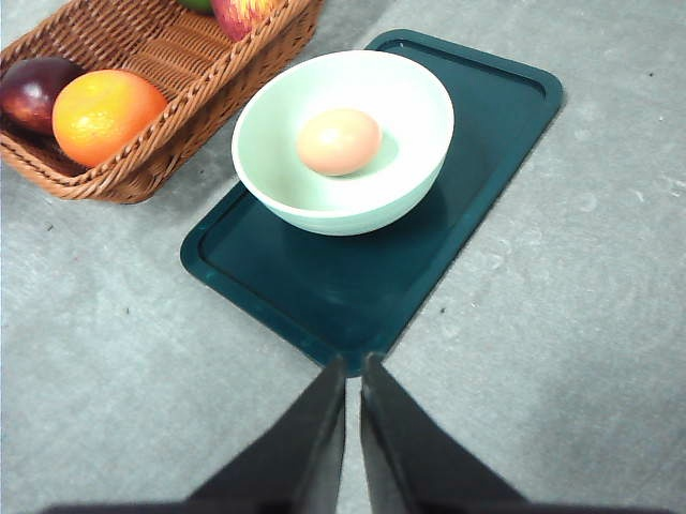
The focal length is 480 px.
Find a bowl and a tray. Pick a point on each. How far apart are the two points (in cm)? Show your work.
Bowl: pixel (322, 201), depth ≈ 32.5 cm
Tray: pixel (472, 161), depth ≈ 33.6 cm
Difference across the image ≈ 10.7 cm
Depth difference = 33.6 − 32.5 = 1.1 cm
Distance = √(difference across the image² + depth difference²) = √(10.7² + 1.1²) = 10.8 cm
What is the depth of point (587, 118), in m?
0.34
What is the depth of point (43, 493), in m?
0.27
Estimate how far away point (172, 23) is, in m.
0.46
